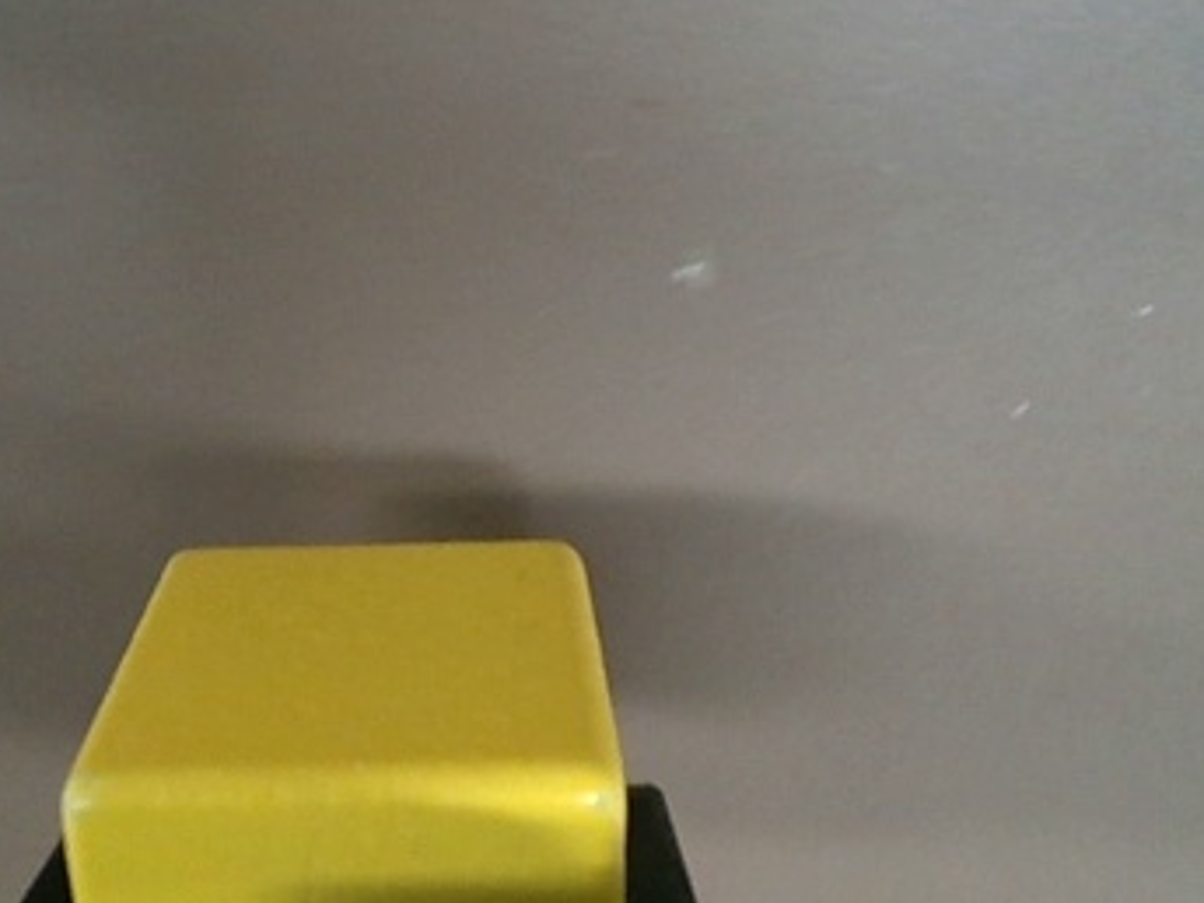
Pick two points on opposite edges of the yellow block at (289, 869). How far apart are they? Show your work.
Physical span: about 5.0 cm
Edges: (71, 869), (621, 869)
Span in the image = 621 - 71 = 550 px
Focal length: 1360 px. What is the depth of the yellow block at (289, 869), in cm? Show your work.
Distance = focal length * physical span / span in the image = 1360 * 5.0 / 550 = 12.4 cm
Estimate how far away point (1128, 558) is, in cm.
18.9
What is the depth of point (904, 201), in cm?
17.2
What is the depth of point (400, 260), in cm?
18.0
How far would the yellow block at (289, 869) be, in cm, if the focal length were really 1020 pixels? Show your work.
Distance = focal length * physical span / span in the image = 1020 * 5.0 / 550 = 9.3 cm
